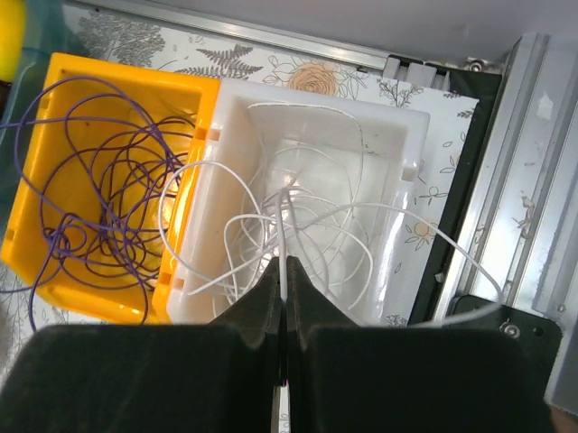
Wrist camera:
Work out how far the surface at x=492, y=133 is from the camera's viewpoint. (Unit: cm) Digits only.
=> 25.9
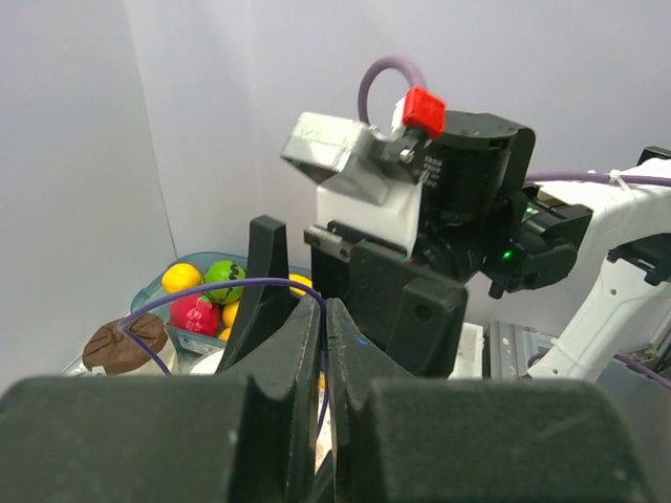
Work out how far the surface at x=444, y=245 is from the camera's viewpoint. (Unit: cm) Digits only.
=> 25.1
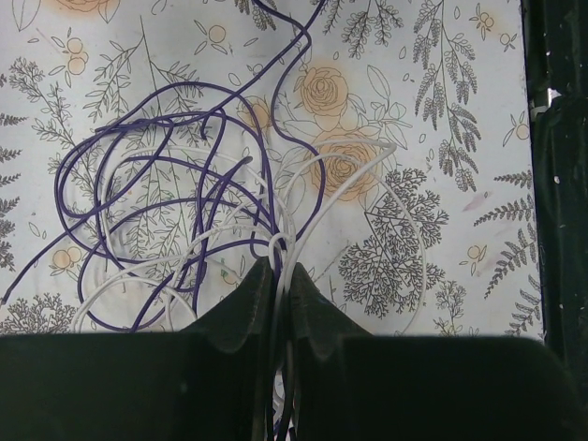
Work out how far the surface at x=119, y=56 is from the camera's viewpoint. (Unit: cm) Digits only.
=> 19.4
